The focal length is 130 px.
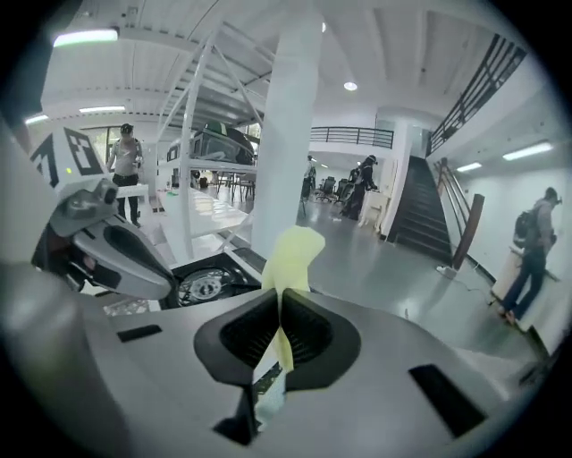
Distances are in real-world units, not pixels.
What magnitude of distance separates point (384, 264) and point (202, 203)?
234.0cm

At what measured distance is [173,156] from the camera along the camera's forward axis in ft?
3.276

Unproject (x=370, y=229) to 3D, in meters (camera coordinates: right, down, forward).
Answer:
(1.829, 0.109, 2.565)

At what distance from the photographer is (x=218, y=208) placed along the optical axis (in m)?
1.221

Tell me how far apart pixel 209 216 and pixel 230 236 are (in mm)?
297

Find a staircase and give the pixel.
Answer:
(429, 216)

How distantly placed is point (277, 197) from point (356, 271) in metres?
1.256

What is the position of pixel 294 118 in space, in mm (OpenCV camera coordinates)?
(65, -640, 694)

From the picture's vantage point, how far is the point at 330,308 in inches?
2.80

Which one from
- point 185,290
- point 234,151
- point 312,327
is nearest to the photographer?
point 312,327

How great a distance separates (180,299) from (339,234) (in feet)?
7.661

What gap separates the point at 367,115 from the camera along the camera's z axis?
4.091 meters

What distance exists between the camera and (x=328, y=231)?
2.336m

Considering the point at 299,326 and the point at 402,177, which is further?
the point at 402,177

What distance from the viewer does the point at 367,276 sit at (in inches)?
51.72

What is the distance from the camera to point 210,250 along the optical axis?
1.400 meters

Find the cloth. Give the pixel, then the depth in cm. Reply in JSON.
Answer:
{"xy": [293, 254], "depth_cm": 11.6}

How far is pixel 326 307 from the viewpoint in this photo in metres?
0.073

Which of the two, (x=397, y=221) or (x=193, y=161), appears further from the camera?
(x=397, y=221)
